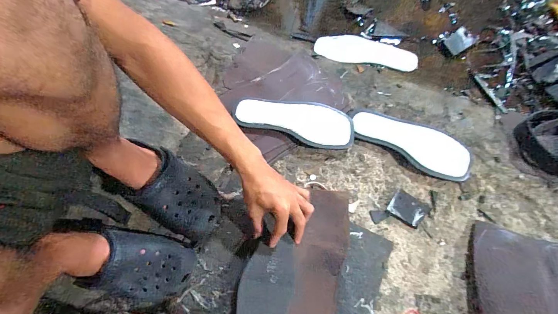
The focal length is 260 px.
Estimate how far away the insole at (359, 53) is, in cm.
63.4
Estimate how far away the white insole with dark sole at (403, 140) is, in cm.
52.1
